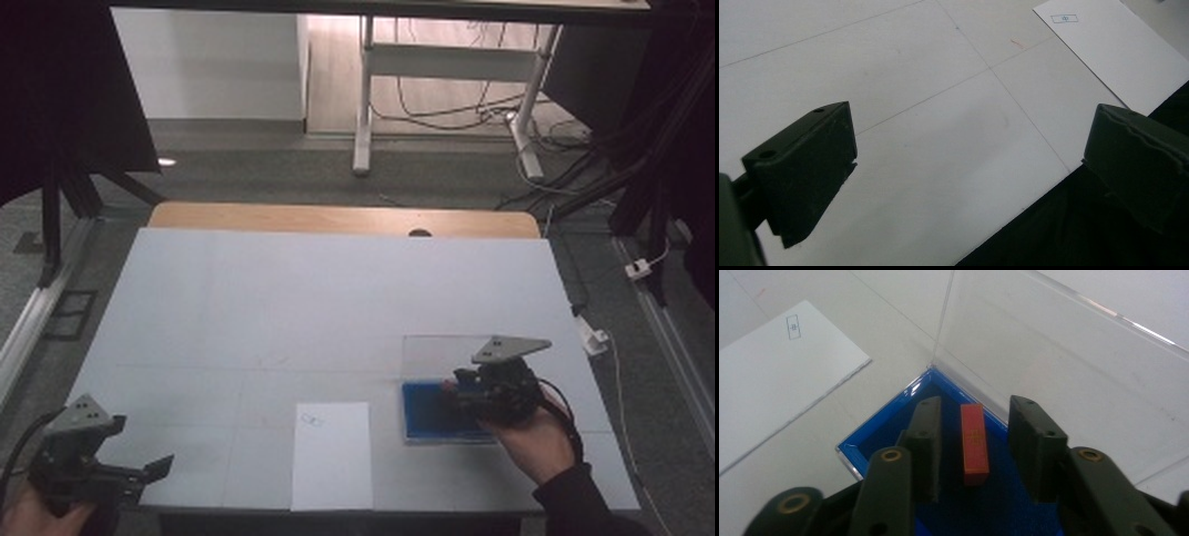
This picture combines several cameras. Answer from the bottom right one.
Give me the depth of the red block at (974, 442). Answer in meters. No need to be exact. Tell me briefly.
The red block at (974, 442) lies at roughly 0.10 m from the camera.
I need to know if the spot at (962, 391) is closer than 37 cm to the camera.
yes
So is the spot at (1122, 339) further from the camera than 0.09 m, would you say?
yes
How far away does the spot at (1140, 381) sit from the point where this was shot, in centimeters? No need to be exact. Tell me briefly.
The distance between the lens and the spot at (1140, 381) is 18 cm.
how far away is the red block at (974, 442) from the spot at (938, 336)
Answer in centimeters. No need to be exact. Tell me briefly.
The distance separating the spot at (938, 336) and the red block at (974, 442) is roughly 13 cm.
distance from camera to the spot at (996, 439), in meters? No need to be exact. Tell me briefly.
The depth of the spot at (996, 439) is 0.15 m.
